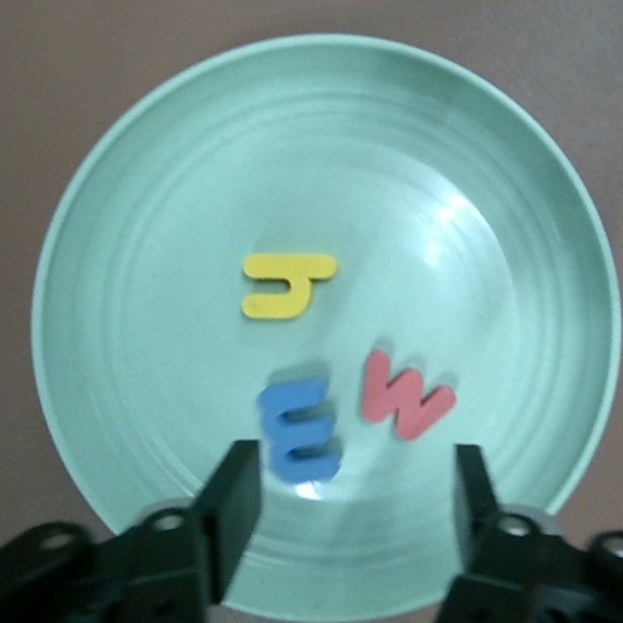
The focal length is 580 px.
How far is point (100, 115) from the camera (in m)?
0.220
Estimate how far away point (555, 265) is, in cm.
21.4
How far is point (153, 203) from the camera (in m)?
0.211
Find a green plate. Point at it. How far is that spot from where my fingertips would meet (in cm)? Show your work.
Where the fingertips would meet: at (356, 489), depth ≈ 16.4 cm
Green plate: at (508, 250), depth ≈ 21.9 cm
Ahead = object depth - fingertip depth = 21.9 - 16.4 = 5.5 cm
Right of the fingertips ≈ 5.4 cm
Down from the fingertips ≈ -7.0 cm
Total distance = √(ahead² + right² + down²) = √(5.5² + 5.4² + (-7.0)²) = 10.4 cm
